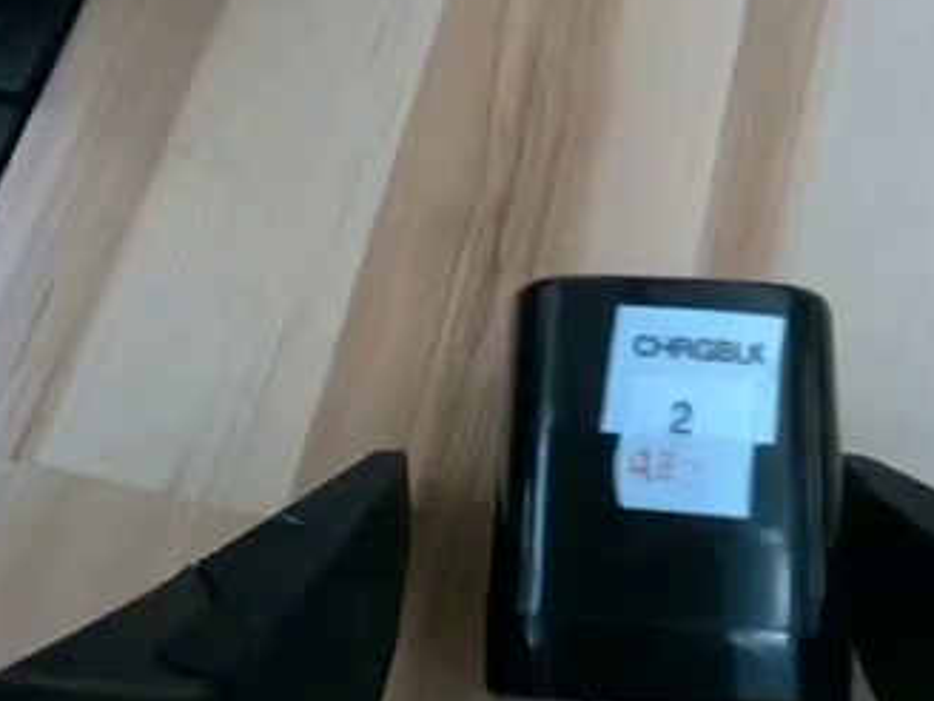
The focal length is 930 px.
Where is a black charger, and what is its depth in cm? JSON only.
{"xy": [662, 585], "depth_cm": 7.5}
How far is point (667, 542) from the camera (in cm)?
7.6
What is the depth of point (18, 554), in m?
0.109
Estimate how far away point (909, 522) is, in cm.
8.6
